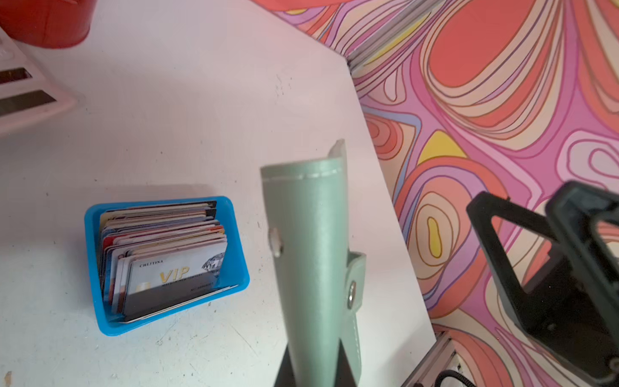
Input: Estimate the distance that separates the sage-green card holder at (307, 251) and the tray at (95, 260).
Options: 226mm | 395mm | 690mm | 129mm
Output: 226mm
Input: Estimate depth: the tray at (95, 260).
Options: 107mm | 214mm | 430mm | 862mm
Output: 214mm
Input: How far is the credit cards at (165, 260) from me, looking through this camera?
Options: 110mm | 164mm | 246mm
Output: 246mm
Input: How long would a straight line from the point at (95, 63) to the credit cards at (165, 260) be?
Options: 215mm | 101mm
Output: 215mm
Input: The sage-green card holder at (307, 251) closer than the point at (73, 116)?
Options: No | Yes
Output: Yes
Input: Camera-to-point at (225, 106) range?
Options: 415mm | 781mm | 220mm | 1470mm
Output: 415mm
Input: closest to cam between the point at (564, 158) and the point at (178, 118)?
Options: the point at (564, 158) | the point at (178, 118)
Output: the point at (178, 118)
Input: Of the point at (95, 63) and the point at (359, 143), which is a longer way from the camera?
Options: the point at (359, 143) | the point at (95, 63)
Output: the point at (359, 143)
